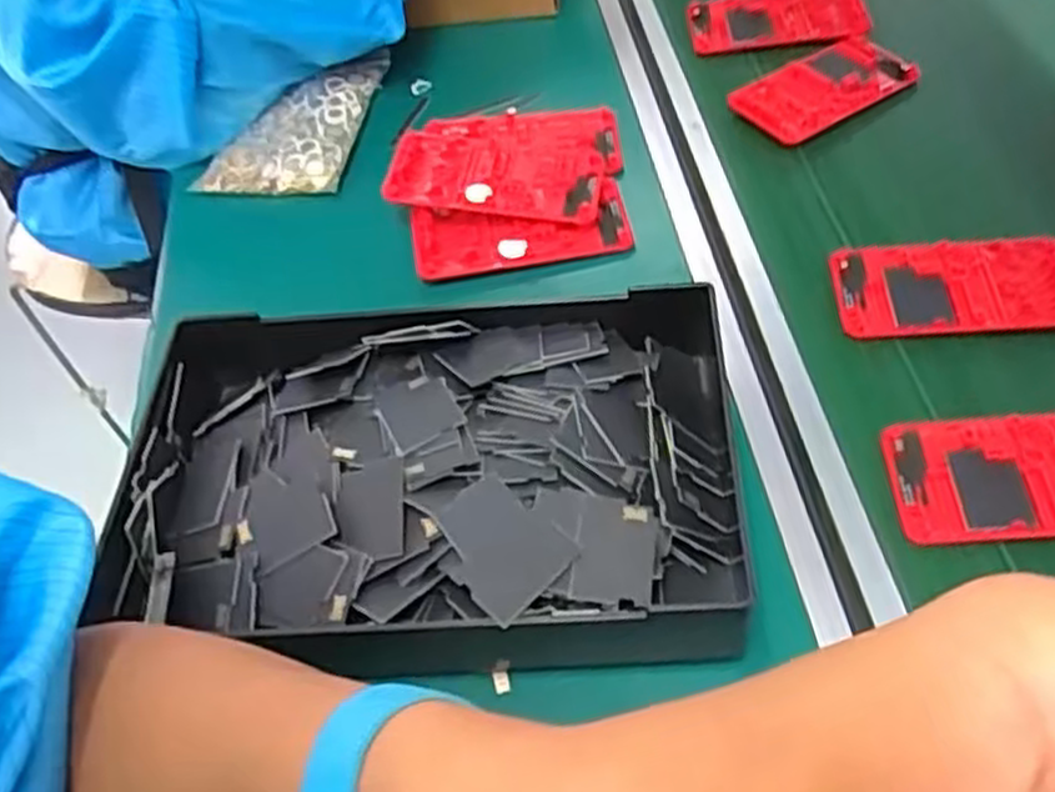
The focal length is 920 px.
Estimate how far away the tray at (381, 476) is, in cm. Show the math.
Edge pixels: (105, 533), (737, 488)
Actual size: about 27.9 cm
Apparent size = sqrt((737 - 105)^2 + (533 - 488)^2) = 634 px
Distance from the camera = focal length * actual size / apparent size = 920 * 27.9 / 634 = 40.5 cm
